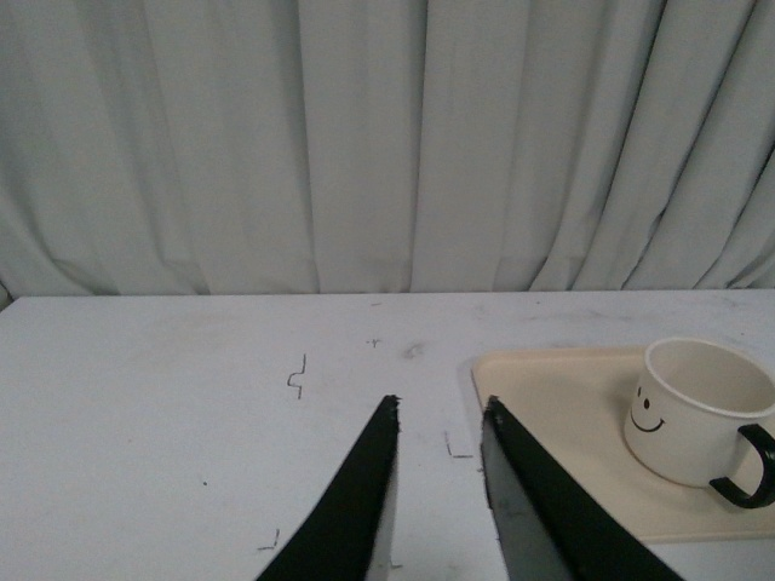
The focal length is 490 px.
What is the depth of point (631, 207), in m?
0.55
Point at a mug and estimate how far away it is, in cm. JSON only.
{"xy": [684, 406], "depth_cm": 33.5}
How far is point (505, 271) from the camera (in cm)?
61.7
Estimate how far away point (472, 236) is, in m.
0.57
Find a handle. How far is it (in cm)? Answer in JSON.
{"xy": [755, 432], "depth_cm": 32.0}
